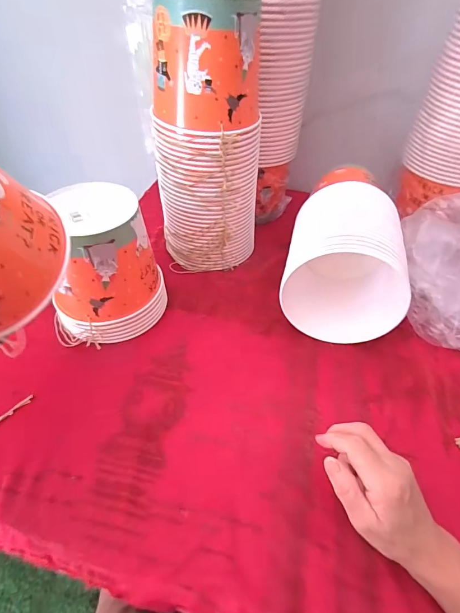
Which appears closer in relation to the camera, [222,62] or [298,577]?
[298,577]

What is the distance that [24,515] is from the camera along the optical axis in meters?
0.350

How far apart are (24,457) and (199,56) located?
0.508 meters

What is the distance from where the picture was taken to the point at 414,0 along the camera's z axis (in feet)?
2.196

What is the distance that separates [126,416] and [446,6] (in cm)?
89.3

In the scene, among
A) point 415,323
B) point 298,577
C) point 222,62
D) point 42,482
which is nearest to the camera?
point 298,577

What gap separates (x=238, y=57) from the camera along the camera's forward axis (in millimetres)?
419

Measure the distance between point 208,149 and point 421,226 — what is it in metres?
0.326

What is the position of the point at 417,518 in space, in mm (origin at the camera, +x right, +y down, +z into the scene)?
(160, 182, 288)

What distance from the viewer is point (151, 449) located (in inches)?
15.30

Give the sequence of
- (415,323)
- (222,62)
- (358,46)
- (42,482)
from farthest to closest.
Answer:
(358,46)
(415,323)
(222,62)
(42,482)

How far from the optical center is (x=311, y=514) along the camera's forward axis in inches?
13.55

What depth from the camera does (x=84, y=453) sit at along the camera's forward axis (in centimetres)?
38.7

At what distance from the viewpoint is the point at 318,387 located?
45.5 cm

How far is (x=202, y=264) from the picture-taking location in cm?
62.1

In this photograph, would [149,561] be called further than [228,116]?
No

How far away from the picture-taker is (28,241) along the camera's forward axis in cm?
29.1

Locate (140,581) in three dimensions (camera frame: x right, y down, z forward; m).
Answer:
(-0.085, 0.260, 0.315)

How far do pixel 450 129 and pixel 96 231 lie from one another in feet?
1.904

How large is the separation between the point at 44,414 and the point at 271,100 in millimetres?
574

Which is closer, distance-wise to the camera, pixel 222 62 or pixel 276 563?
pixel 276 563

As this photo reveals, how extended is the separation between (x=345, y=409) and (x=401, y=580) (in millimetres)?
176

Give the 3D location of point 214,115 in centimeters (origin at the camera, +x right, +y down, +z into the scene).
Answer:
(-2.0, -24.9, 44.9)
